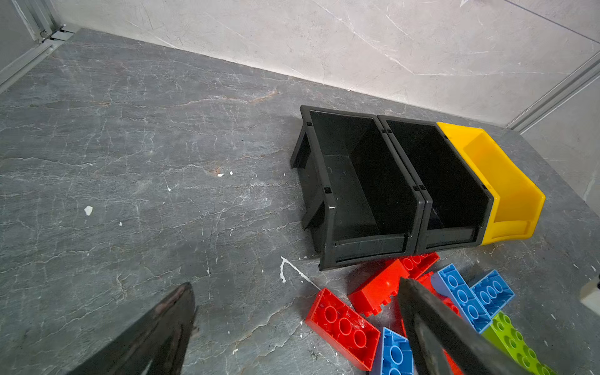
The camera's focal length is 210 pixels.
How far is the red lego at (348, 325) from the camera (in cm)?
18.4
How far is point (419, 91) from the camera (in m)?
0.564
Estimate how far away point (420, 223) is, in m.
0.240
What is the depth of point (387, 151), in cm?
27.5
